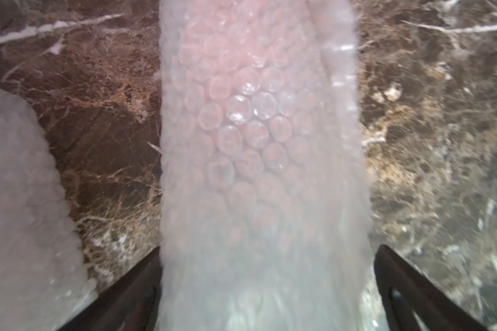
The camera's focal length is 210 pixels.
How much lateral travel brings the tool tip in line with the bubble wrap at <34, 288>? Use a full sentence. The side offset from the fingertips to the bubble wrap at <34, 288> works out to 12.2 centimetres left.
